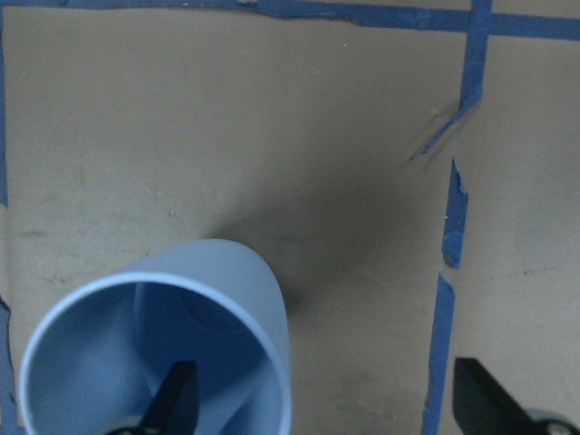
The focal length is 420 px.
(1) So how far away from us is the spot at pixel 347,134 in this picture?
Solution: 20.7 centimetres
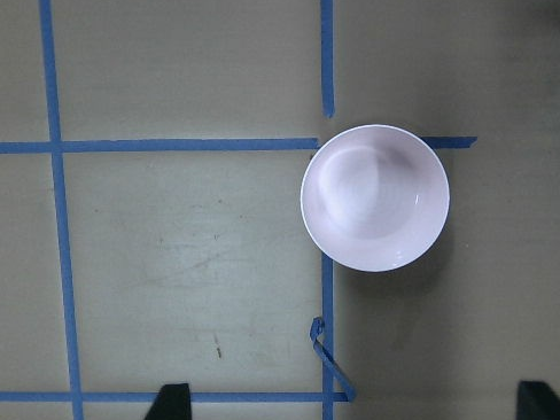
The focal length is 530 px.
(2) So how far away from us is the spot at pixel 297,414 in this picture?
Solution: 51.3 centimetres
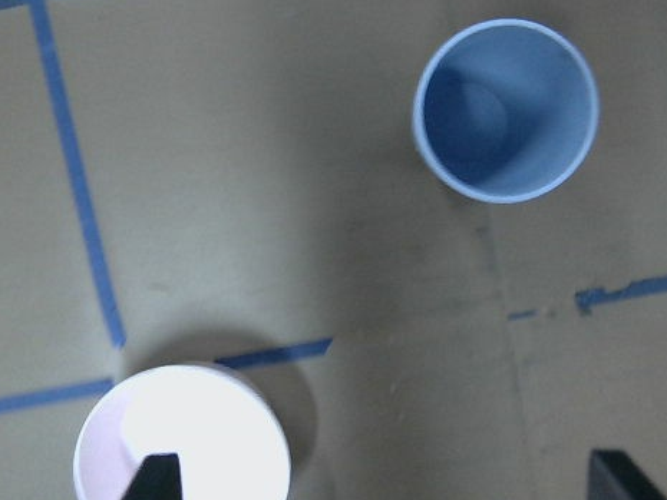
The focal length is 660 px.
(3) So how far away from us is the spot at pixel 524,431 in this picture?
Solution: 41.8 centimetres
